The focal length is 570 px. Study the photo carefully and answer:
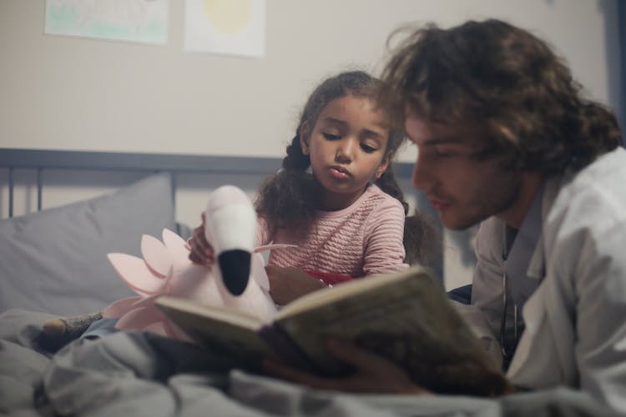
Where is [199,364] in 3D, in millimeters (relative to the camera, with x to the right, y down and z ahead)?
(-143, 196, 708)

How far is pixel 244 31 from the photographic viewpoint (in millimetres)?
1724

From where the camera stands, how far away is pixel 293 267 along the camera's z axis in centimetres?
115

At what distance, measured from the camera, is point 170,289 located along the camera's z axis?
860mm

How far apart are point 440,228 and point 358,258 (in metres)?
0.62

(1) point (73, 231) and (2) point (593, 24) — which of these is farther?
(2) point (593, 24)

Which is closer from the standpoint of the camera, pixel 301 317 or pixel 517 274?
pixel 301 317

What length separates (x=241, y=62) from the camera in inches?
68.0

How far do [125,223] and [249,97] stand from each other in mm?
552

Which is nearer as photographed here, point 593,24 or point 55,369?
point 55,369

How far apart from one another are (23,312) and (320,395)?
777 mm

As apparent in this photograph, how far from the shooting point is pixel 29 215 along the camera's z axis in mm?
1420

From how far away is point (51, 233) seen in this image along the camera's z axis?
1.39 meters

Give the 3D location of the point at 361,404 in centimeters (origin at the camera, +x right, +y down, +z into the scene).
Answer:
(5, 19, 55)

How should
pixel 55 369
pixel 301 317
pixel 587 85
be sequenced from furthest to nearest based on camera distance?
pixel 587 85, pixel 55 369, pixel 301 317

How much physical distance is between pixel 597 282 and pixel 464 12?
1536mm

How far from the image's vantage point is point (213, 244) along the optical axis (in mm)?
783

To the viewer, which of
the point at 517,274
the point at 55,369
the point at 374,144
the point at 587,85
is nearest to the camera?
the point at 55,369

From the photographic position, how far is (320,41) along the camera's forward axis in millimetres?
1819

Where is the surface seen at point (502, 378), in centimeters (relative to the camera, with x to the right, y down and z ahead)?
(23, 20, 68)

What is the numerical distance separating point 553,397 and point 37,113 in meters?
1.49

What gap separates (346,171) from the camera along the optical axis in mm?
1205

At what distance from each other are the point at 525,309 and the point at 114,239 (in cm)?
104
